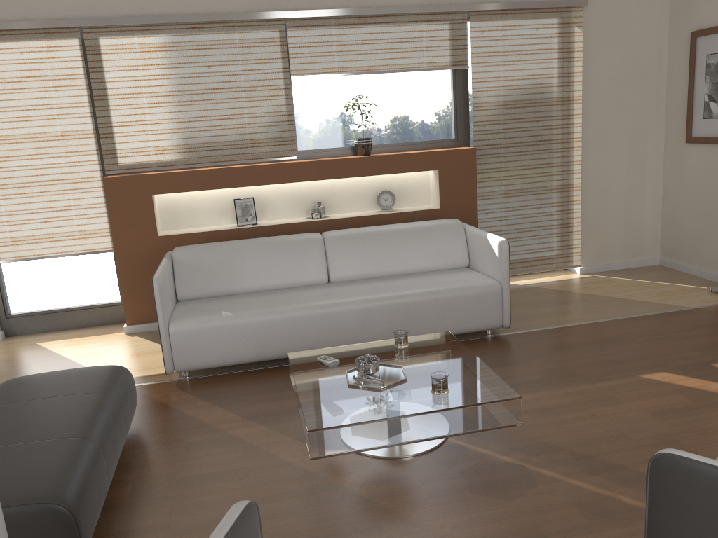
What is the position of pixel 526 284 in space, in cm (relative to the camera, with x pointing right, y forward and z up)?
(145, 540, -13)

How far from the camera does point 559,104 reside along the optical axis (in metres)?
5.22

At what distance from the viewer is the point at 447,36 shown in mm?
4920

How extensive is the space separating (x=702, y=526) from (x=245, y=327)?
2.79 m

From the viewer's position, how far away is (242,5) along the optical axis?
4.60m

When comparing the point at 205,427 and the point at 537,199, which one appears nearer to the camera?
the point at 205,427

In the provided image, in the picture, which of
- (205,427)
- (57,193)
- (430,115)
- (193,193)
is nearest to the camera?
(205,427)

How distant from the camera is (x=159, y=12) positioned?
4496 millimetres

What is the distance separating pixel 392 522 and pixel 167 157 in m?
3.37

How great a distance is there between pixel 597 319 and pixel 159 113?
3.51 meters

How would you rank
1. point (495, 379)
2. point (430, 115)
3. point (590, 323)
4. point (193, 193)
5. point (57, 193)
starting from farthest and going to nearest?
point (430, 115) → point (193, 193) → point (57, 193) → point (590, 323) → point (495, 379)

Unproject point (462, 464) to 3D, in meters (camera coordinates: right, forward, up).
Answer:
(0.44, 2.66, -0.84)

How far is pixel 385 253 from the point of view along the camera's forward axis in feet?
14.7

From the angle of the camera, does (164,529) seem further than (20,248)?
No

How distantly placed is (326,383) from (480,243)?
193 centimetres

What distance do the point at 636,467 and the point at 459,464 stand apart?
72 centimetres

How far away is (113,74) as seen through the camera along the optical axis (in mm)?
4503

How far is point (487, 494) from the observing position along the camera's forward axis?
96.0 inches

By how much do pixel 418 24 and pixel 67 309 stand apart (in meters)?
3.61

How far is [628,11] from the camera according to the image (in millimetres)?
5189

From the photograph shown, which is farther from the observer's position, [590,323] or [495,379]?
[590,323]

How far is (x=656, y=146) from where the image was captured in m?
5.50

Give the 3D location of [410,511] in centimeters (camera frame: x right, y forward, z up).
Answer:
(20, 237, -92)
